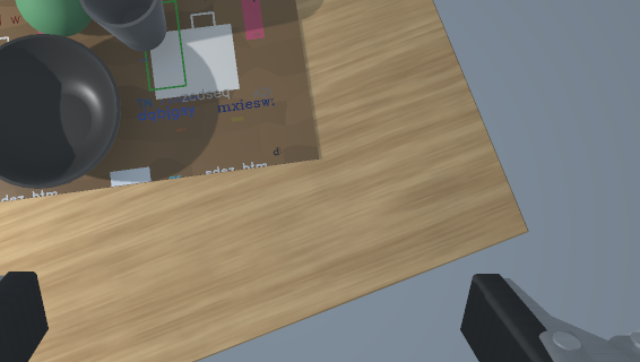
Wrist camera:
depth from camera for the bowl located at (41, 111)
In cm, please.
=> About 40.0 centimeters
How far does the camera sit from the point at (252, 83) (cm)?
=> About 43.6 centimeters
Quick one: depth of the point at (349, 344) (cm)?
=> About 116.3 centimeters
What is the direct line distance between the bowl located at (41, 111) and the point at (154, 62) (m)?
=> About 0.118 meters
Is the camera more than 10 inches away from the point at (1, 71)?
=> Yes
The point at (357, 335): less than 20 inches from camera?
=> No
